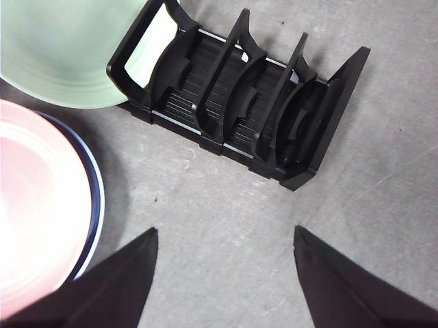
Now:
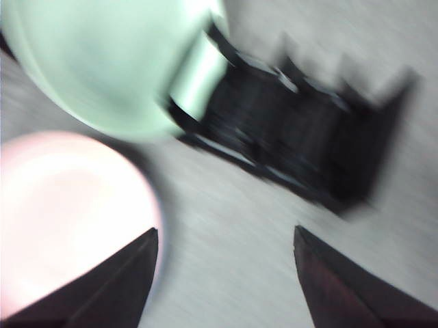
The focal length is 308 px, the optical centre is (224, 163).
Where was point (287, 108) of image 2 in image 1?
[240, 80]
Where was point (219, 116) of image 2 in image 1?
[170, 87]
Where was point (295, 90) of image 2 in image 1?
[246, 60]
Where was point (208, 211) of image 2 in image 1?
[159, 185]
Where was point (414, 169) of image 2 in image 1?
[359, 142]
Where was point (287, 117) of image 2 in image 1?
[240, 89]
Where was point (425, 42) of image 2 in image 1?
[375, 17]
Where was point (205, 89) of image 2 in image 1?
[155, 57]
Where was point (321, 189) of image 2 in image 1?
[271, 162]
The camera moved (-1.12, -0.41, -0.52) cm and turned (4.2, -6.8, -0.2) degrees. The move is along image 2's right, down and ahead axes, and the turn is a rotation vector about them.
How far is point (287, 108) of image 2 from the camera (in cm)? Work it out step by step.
Same point in image 1: (240, 80)
Lens distortion: small
Without the rotation = (240, 80) rotated by (-4.2, 6.8, 0.2) degrees = (277, 103)
Parallax in x = 277 - 287 = -10 px
Pixels from centre = 277 - 224 = 53 px
Depth = (focal length · move right - pixels from centre · move ahead) / parallax = (308 · (-1.12) - 53 · (-0.52)) / (-10) = (-344.96 - (-27.56)) / (-10) = -317.4 / (-10) = 31.7 cm
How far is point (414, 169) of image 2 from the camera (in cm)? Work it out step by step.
Same point in image 1: (359, 142)
Lens distortion: small
Without the rotation = (359, 142) rotated by (-4.2, 6.8, 0.2) degrees = (405, 165)
Parallax in x = 405 - 414 = -9 px, too small to triangulate
Depth by eye ≈ 30.2 cm
